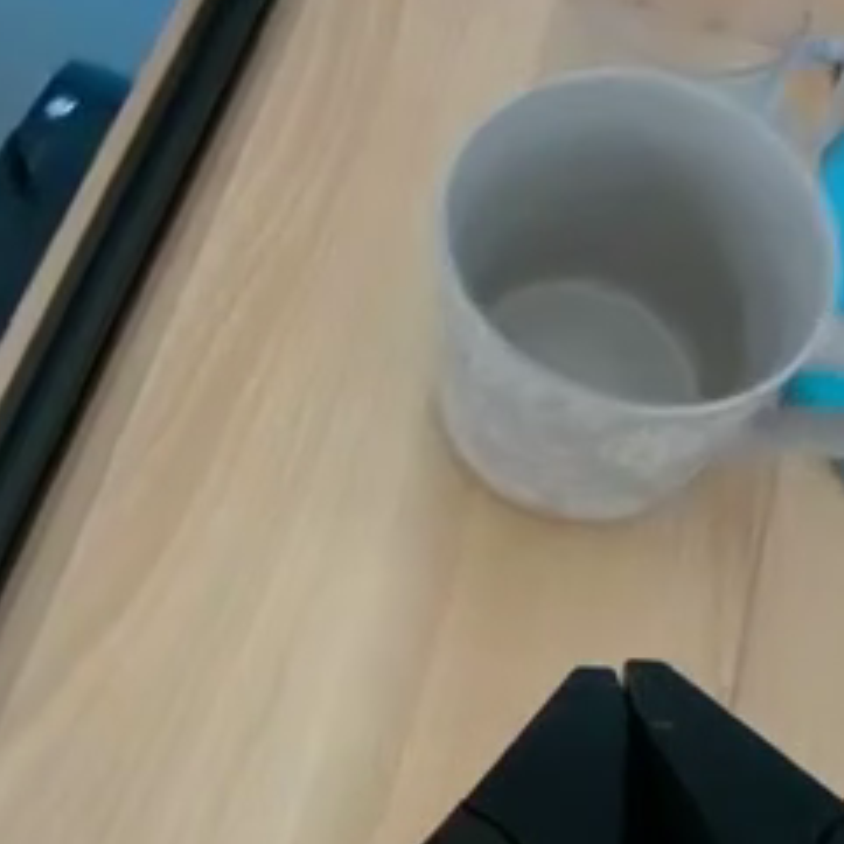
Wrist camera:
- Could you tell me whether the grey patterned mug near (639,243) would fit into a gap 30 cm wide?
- yes
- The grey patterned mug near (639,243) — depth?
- I'd estimate 35.4 cm.
